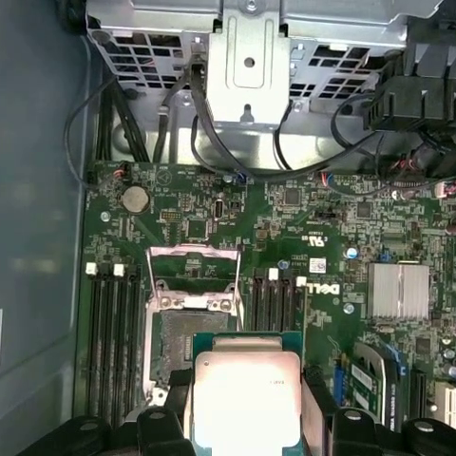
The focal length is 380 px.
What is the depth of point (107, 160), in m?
0.307
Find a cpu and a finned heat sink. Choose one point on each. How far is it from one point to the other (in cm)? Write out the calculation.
Cpu: at (244, 394), depth ~ 14.9 cm
Finned heat sink: at (397, 290), depth ~ 28.8 cm
Difference across the image ~ 12.6 cm
Depth difference = 28.8 - 14.9 = 13.9 cm
Straight-line distance = sqrt(difference across the image**2 + depth difference**2) = sqrt(12.6**2 + 13.9**2) = 18.8 cm
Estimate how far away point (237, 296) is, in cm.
29.3
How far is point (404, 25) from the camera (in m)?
0.224
